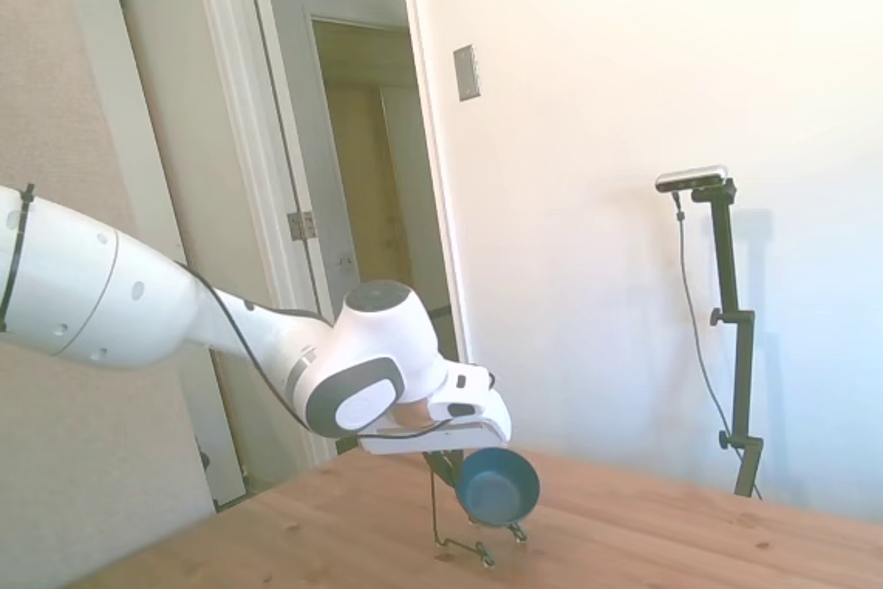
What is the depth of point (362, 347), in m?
0.631
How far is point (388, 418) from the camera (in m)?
0.765
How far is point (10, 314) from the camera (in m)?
0.409
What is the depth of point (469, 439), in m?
0.782
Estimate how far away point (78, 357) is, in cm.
46.0
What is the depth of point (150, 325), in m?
0.471
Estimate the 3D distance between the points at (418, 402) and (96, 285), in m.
0.349
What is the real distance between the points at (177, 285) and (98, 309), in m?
0.064
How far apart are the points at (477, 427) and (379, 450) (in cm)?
14.3
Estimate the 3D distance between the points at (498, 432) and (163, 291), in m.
0.415
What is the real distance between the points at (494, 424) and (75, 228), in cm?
46.8
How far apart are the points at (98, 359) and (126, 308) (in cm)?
4.9
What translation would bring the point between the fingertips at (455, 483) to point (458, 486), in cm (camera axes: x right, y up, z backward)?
0.5, -0.1, 1.4
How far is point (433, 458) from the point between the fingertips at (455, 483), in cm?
7.5
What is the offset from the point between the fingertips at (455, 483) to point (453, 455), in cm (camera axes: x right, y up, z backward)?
0.2, 5.0, 6.2
